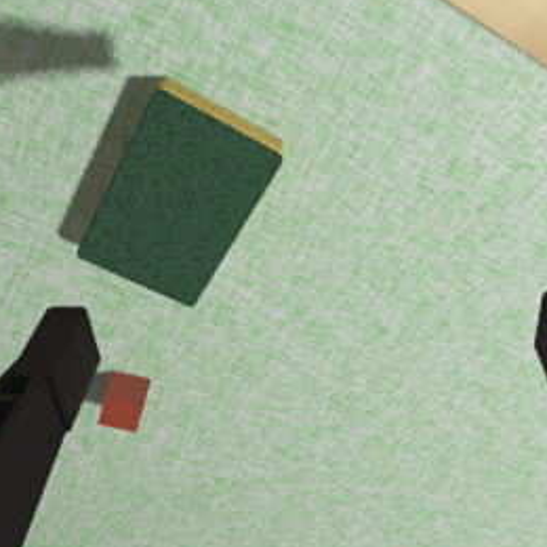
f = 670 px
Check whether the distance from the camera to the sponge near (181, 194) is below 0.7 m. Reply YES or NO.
YES.
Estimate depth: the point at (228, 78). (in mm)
Roughly 336 mm from the viewpoint.
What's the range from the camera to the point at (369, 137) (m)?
0.349 m from the camera.
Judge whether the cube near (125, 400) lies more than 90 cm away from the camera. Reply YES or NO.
NO.
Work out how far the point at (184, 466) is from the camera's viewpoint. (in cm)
Estimated at 49.3 cm.
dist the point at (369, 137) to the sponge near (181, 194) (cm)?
~10.2 cm
